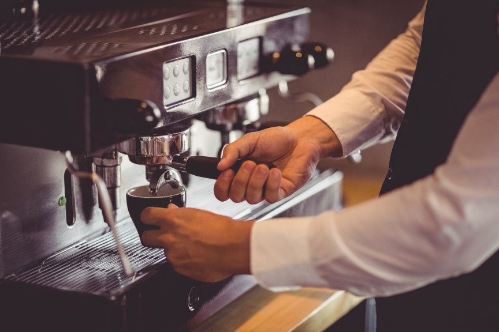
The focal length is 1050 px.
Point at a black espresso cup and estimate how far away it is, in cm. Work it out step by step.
Location: (151, 200)
Edges: (129, 212), (185, 188)
Span in the image = sqrt((185 - 129)^2 + (212 - 188)^2) = 61 px
Actual span: about 6.9 cm
Distance = focal length * actual span / span in the image = 1050 * 6.9 / 61 = 118.8 cm
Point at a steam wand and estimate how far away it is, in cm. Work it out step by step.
Location: (104, 206)
Edges: (69, 151), (132, 273)
Span in the image = sqrt((132 - 69)^2 + (273 - 151)^2) = 137 px
Actual span: about 13.7 cm
Distance = focal length * actual span / span in the image = 1050 * 13.7 / 137 = 105.0 cm
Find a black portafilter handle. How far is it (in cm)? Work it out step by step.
Location: (207, 165)
Edges: (171, 165), (275, 166)
Span in the image = sqrt((275 - 171)^2 + (166 - 165)^2) = 104 px
Actual span: about 11.5 cm
Distance = focal length * actual span / span in the image = 1050 * 11.5 / 104 = 116.1 cm
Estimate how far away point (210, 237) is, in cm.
106.3
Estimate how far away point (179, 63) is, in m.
1.148
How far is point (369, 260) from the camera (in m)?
0.978
